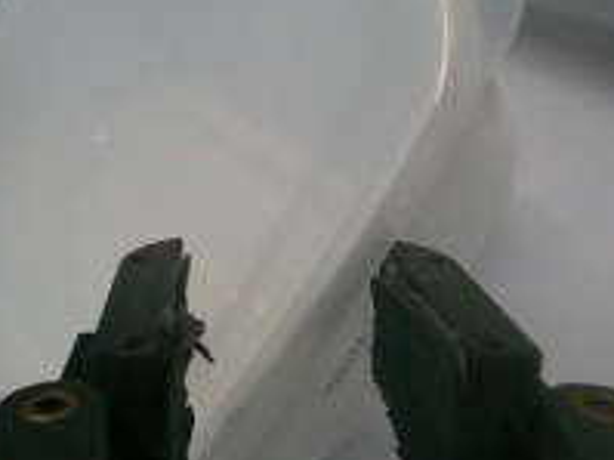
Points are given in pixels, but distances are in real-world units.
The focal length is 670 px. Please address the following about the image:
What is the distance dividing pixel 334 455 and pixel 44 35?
5.05 inches

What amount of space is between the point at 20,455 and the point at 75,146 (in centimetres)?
11.3

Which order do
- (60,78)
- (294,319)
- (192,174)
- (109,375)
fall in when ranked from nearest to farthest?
(109,375)
(294,319)
(192,174)
(60,78)

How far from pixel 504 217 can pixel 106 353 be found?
0.422 feet

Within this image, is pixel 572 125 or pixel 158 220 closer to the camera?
pixel 158 220

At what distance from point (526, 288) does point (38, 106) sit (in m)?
0.128

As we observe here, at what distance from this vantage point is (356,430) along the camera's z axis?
165mm

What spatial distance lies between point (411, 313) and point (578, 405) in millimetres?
21

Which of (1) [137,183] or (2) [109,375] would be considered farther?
(1) [137,183]

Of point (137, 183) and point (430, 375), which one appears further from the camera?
point (137, 183)

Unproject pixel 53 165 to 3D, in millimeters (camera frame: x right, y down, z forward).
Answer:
(-63, -16, 161)

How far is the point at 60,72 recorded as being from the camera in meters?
0.163

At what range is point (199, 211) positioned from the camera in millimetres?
131

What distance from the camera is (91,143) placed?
156 millimetres

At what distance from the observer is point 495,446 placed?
0.074 meters

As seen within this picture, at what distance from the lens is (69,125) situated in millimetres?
160

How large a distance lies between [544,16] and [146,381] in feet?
0.556

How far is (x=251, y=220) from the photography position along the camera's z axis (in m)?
0.121

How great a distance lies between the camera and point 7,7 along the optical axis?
0.174 m

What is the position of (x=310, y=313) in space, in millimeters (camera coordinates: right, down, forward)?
(0, 13, 107)

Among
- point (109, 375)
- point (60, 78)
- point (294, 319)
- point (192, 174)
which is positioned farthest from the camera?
point (60, 78)

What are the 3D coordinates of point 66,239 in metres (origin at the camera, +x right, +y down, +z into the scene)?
(-0.058, 0.002, 0.157)

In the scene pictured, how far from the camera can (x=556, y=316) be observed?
16.2 cm
